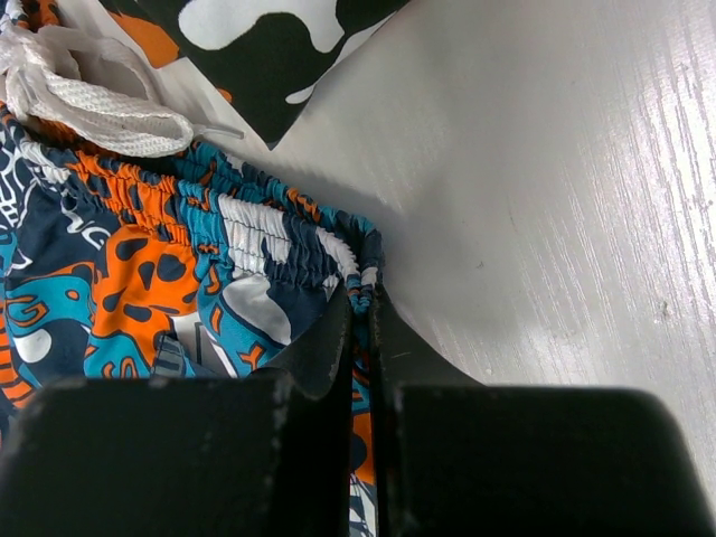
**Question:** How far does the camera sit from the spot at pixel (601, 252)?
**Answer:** Approx. 135 millimetres.

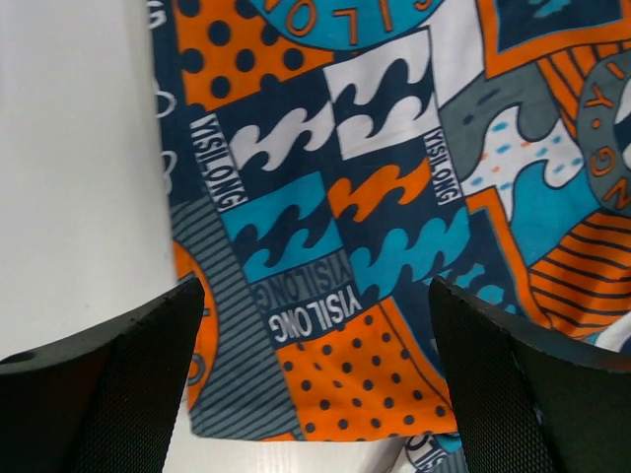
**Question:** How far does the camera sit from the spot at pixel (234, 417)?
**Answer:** Approx. 255 millimetres.

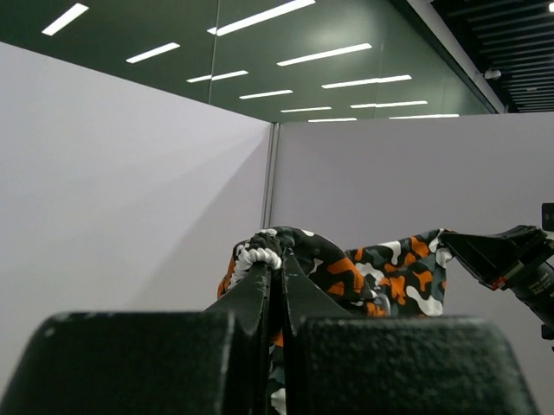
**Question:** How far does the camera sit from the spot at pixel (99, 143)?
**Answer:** Approx. 824 millimetres.

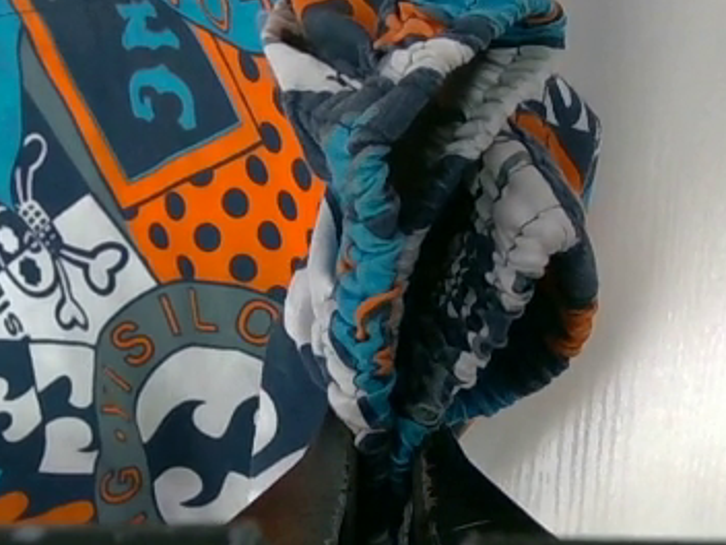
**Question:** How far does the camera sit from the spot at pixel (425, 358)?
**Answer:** Approx. 120 millimetres.

